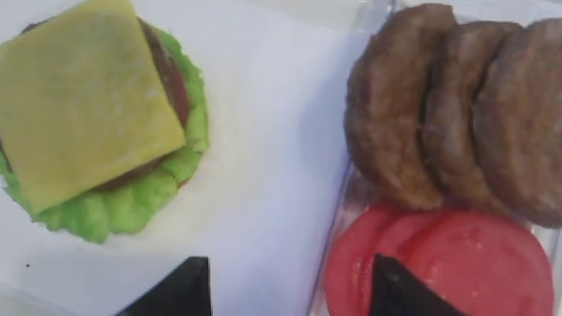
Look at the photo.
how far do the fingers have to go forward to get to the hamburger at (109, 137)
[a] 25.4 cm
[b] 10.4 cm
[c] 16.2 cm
b
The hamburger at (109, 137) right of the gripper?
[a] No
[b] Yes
a
